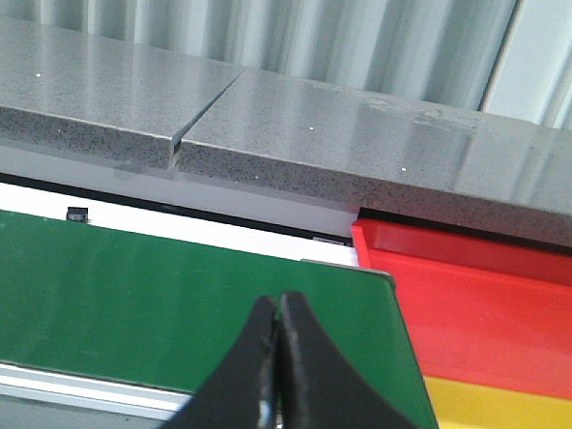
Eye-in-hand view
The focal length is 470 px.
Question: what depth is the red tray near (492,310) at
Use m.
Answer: 0.502

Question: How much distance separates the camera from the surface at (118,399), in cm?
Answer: 24.5

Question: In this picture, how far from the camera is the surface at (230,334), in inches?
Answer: 11.5

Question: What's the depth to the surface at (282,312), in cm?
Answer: 10.2

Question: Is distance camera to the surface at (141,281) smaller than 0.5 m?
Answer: Yes.

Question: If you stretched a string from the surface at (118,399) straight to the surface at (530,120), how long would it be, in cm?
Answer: 105.7

